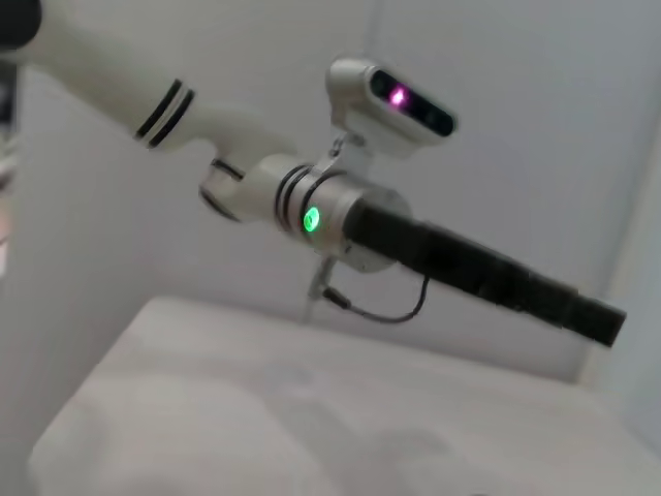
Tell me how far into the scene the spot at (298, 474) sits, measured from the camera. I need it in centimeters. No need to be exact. Somewhere near 48 centimeters.
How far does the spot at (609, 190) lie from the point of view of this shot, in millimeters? The spot at (609, 190) sits about 788 millimeters away.
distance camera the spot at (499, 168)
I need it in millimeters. That's 769 millimeters.
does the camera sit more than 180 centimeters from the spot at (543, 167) no
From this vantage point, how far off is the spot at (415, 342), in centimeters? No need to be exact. Approximately 81 centimeters.
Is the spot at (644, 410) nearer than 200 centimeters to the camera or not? yes
